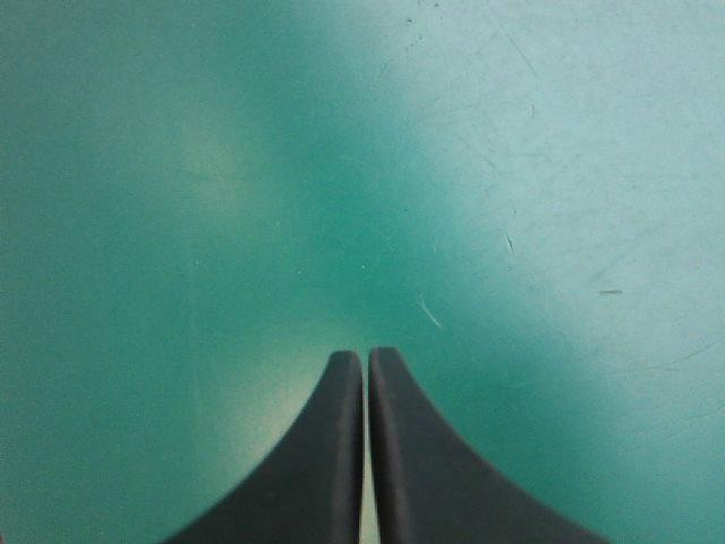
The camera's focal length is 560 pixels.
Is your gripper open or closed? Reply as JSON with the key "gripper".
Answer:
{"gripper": "closed"}
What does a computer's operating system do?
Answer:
It manages the computer's hardware and lets other programs run on it.
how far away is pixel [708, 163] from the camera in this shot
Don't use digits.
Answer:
Twenty-six centimetres.
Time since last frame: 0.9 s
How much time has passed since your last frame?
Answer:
It has been 0.9 s since my last frame.
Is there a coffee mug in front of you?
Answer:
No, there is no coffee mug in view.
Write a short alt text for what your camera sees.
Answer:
Dark gripper fingers over a scuffed green surface
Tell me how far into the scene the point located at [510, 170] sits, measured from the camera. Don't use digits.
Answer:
Twenty-nine centimetres.
